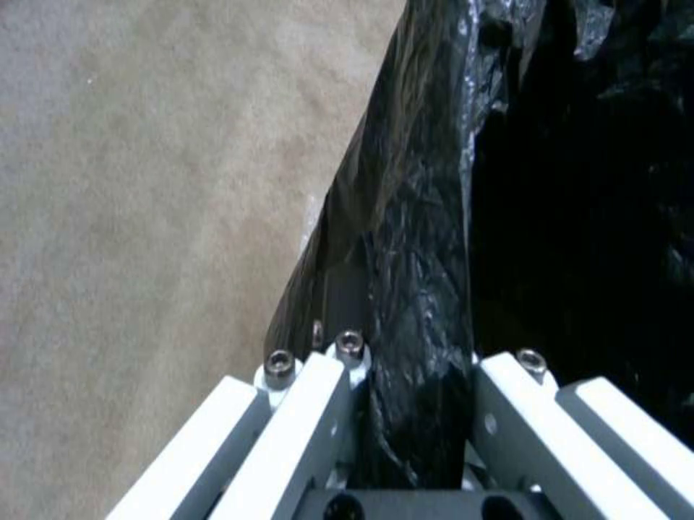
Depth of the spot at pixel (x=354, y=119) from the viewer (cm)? 75.9 centimeters.
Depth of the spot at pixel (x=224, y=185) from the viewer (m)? 0.547 meters.
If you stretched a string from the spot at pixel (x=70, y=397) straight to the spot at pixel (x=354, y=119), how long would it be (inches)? 23.6 inches.
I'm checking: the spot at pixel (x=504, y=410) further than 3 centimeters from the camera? Yes.
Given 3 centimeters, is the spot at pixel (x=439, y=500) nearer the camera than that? No.
